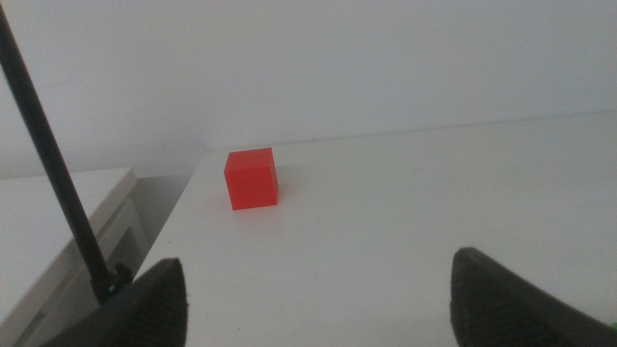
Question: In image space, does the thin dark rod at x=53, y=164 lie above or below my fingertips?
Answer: The thin dark rod at x=53, y=164 appears above the fingertips in the picture.

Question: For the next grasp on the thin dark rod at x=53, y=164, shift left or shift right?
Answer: Left.

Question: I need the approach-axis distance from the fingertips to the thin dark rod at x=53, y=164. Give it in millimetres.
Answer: The thin dark rod at x=53, y=164 is 314 millimetres ahead.

